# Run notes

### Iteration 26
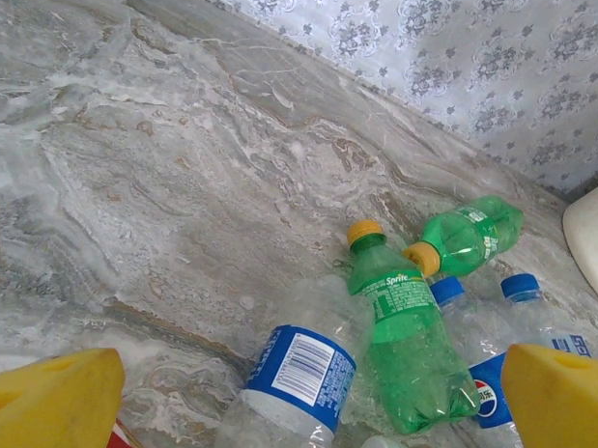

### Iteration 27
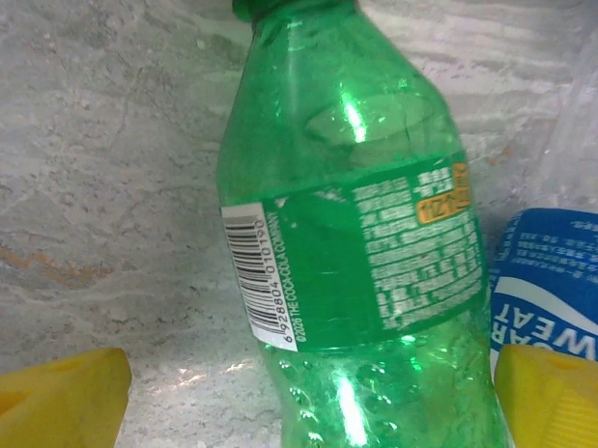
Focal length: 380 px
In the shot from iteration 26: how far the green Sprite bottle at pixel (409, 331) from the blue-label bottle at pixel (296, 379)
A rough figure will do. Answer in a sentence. The segment joining the green Sprite bottle at pixel (409, 331) and the blue-label bottle at pixel (296, 379) has a length of 9 cm.

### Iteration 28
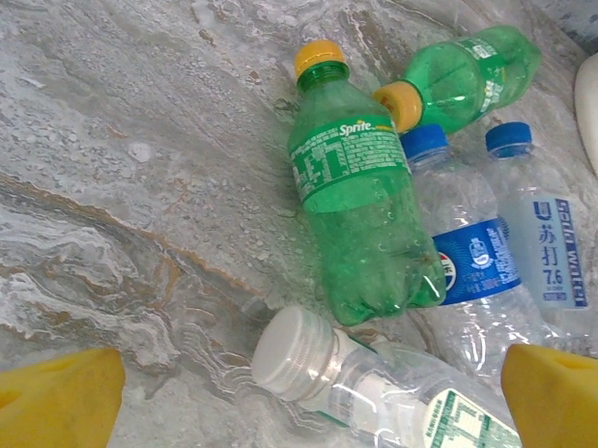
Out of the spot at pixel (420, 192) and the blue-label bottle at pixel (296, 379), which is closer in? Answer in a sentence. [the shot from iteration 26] Of the blue-label bottle at pixel (296, 379) and the spot at pixel (420, 192), the one nearer the lens is the blue-label bottle at pixel (296, 379).
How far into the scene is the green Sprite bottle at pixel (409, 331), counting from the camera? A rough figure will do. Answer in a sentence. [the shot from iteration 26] The camera's distance to the green Sprite bottle at pixel (409, 331) comes out to 25 cm.
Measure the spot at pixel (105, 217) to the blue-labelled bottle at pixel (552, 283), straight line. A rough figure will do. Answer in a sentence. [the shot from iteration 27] The estimated distance from the blue-labelled bottle at pixel (552, 283) to the spot at pixel (105, 217) is 13 cm.
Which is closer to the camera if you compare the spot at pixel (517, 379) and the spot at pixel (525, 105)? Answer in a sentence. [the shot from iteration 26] Of the spot at pixel (517, 379) and the spot at pixel (525, 105), the one in front from the camera's view is the spot at pixel (517, 379).
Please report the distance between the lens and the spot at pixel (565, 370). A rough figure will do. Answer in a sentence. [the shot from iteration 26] The depth at the spot at pixel (565, 370) is 7 cm.
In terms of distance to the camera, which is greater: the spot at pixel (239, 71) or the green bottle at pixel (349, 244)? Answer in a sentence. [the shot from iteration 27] Between the green bottle at pixel (349, 244) and the spot at pixel (239, 71), the one that lies farther from the camera is the spot at pixel (239, 71).
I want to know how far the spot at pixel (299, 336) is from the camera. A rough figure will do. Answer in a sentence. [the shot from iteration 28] Relative to the camera, the spot at pixel (299, 336) sits at a depth of 16 cm.
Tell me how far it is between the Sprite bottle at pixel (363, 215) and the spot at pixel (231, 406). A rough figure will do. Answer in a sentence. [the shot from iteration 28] The real-world distance between the Sprite bottle at pixel (363, 215) and the spot at pixel (231, 406) is approximately 11 cm.
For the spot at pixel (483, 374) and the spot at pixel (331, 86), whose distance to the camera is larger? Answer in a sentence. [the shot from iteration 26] Between the spot at pixel (483, 374) and the spot at pixel (331, 86), the more distant from the lens is the spot at pixel (331, 86).
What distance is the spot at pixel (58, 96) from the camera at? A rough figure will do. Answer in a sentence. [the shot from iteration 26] From the lens, the spot at pixel (58, 96) is about 29 cm away.
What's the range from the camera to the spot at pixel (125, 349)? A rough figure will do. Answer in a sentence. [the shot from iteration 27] The camera is separated from the spot at pixel (125, 349) by 11 cm.
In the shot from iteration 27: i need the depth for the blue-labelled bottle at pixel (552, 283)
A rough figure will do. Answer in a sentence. The blue-labelled bottle at pixel (552, 283) lies at roughly 10 cm from the camera.
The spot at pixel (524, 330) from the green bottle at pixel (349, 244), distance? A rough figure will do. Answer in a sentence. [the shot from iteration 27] The distance of the spot at pixel (524, 330) from the green bottle at pixel (349, 244) is about 7 cm.
